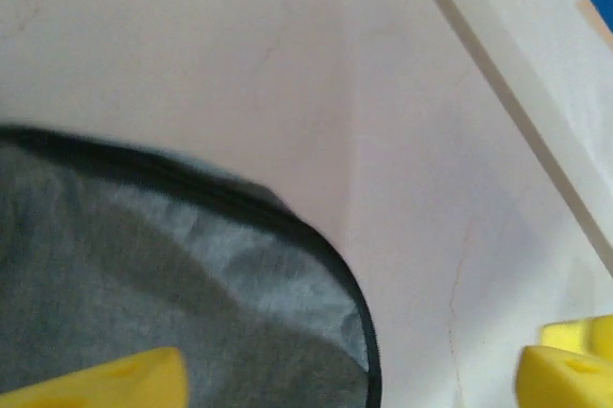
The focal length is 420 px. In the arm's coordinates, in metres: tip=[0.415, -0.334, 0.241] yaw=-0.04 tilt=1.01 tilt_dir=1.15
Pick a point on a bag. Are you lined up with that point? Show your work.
Bag: pixel (134, 250)
Where the gripper would land, going straight down: (197, 398)
Error right in the image ≈ -0.045 m
Error up in the image ≈ 0.076 m
Image right, in the arm's axes = (cos(yaw), sin(yaw)) = (cos(-0.04), sin(-0.04)) = (0.999, -0.040)
Image up, in the arm's axes = (-sin(yaw), cos(yaw)) = (0.040, 0.999)
Move = error right × image right + error up × image up = -0.045 × (0.999, -0.040) + 0.076 × (0.040, 0.999) = (-0.042, 0.078) m
New position = tip + move = (0.415, -0.334) + (-0.042, 0.078) = (0.373, -0.256) m
Length of the move = √((-0.042)² + 0.078²) = 0.089 m
Lined up (within 0.02 m)? 0.089 ≥ 0.02, so no
